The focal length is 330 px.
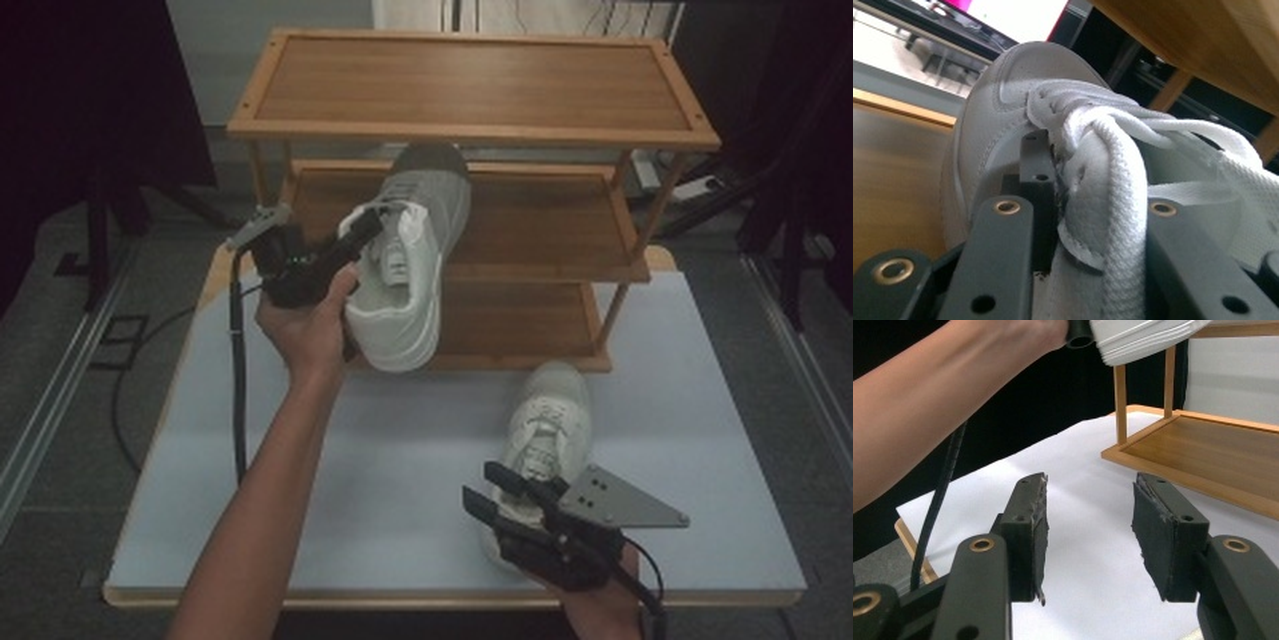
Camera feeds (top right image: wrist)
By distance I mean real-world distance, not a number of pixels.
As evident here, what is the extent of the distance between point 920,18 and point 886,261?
109.1 centimetres

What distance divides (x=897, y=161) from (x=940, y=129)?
85 millimetres

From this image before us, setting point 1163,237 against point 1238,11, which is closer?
point 1163,237

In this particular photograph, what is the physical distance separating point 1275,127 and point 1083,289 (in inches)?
13.98

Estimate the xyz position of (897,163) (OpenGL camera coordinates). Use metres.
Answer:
(-0.119, -0.002, -0.224)

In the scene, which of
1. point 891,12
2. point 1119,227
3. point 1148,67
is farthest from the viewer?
point 1148,67

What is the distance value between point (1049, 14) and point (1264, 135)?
143.5cm

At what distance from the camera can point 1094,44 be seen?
1641mm

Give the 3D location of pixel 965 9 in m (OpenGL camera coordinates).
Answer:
(-0.459, 0.687, -1.480)

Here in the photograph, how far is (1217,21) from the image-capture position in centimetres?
18.7

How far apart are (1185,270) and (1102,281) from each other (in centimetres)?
2.1

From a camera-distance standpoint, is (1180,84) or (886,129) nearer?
(886,129)

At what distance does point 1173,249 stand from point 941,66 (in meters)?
2.158

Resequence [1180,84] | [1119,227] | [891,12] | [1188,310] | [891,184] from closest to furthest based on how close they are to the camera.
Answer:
[1188,310]
[1119,227]
[891,184]
[1180,84]
[891,12]

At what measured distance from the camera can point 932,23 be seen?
39.16 inches

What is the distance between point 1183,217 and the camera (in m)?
0.077

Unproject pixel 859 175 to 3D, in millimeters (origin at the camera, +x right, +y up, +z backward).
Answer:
(-126, -9, -193)

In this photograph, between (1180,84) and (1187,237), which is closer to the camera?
(1187,237)

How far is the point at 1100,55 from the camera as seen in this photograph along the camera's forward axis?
1.650 meters

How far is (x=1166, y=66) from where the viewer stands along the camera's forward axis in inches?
57.18

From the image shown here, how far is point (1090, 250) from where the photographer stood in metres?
0.079

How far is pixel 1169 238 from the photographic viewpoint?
0.069m

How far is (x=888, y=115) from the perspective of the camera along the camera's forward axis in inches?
10.74
